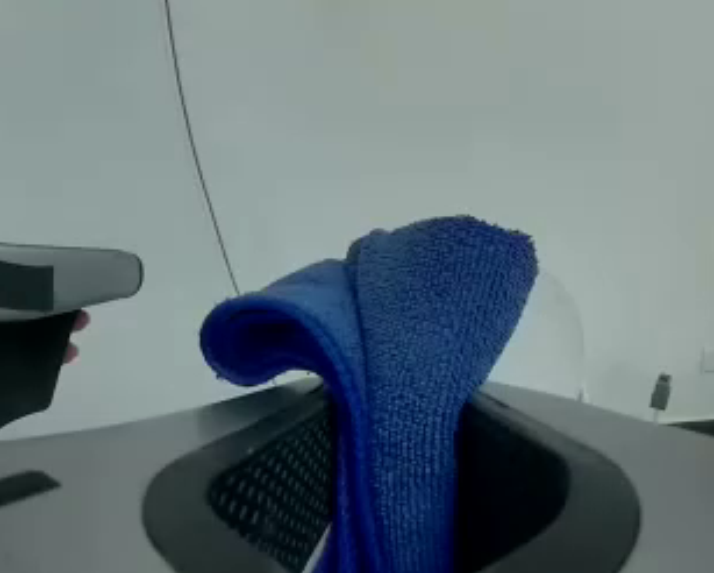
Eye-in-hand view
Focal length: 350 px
What is the distance between the camera and the blue cloth at (401, 413)? No need to be exact.

94 millimetres

Check the photo: how much farther is the spot at pixel (687, 397) than the spot at pixel (131, 38)? No need to be exact.

497 millimetres

What distance is the spot at pixel (233, 36) from the camera at? No need to be exact.

728 millimetres

Can you estimate how far the blue cloth at (401, 413) is from the spot at pixel (705, 66)? No need to be exact.

1381 millimetres

From the camera, how far is the spot at pixel (705, 66)? No need to be exact.

638 millimetres

